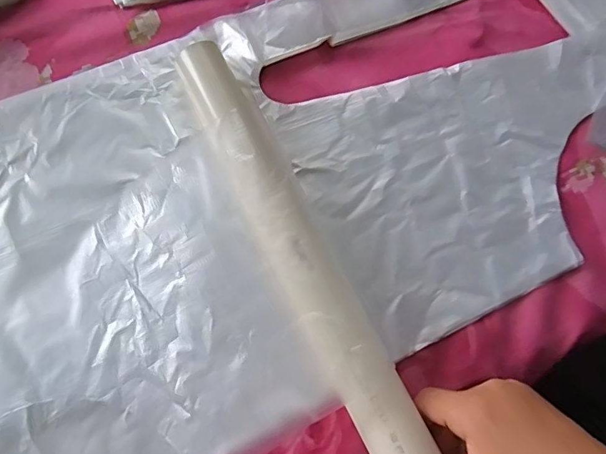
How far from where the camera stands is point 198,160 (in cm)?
32.1

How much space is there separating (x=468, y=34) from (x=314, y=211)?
21.5 cm

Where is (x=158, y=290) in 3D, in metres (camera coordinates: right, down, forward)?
(-0.094, 0.040, 0.294)

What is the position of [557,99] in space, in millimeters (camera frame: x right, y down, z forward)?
(215, -110, 404)

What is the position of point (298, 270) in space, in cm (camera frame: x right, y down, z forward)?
(-0.4, 2.7, 30.5)

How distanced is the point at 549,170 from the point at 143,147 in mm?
323

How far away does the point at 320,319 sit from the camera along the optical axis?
0.30 metres

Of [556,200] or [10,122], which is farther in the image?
[556,200]

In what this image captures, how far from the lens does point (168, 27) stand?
1.227 feet

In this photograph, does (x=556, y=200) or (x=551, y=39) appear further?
(x=551, y=39)

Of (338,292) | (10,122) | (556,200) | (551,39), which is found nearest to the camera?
(338,292)

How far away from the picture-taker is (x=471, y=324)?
35.0 cm

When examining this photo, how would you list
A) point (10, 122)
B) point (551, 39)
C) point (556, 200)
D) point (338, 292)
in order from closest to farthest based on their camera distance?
point (338, 292) → point (10, 122) → point (556, 200) → point (551, 39)

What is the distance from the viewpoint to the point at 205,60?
1.113ft

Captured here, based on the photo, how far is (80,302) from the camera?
0.30m

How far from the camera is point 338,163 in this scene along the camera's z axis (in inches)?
14.44

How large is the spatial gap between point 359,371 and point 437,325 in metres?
0.08

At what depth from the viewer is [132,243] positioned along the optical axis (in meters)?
0.30

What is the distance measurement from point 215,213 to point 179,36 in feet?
0.57

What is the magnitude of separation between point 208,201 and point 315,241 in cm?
7.7

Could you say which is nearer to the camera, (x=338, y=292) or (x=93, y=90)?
(x=338, y=292)

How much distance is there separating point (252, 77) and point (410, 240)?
0.590ft

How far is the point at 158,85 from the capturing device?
1.182 ft
